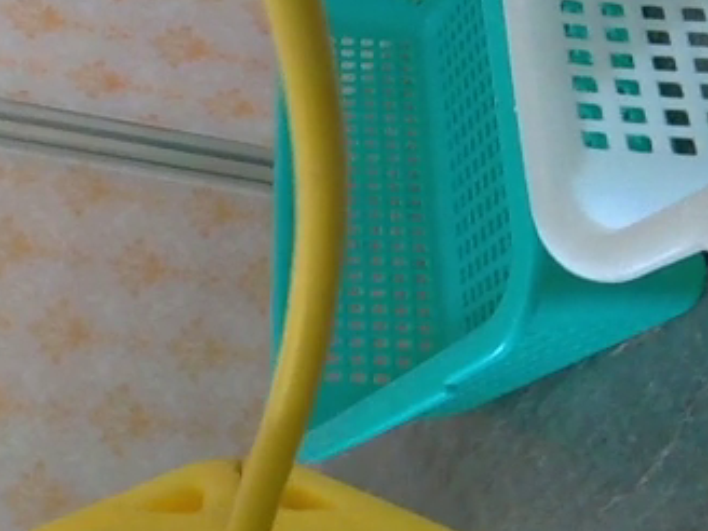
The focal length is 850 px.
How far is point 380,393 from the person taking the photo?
358 millimetres

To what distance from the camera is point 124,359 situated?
74.2 centimetres

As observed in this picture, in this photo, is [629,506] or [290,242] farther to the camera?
[290,242]

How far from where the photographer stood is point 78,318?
73.7 centimetres

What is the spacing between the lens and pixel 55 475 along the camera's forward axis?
685mm

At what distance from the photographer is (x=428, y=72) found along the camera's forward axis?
58.9cm

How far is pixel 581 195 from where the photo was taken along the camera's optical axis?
25.9cm

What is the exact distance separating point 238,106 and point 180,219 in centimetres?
12.5

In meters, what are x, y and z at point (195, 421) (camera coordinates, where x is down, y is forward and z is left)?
(0.137, 0.748, 0.141)

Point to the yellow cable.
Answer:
(301, 167)

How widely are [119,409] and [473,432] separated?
1.172ft

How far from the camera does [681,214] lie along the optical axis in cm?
21.1

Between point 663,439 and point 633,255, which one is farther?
point 663,439

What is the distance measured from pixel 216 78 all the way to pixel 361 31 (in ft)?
0.615

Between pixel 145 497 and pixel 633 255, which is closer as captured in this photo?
pixel 145 497

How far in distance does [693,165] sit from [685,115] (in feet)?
0.063

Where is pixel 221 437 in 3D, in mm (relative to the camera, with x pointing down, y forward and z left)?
(150, 753, 118)

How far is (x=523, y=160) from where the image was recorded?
0.904 feet
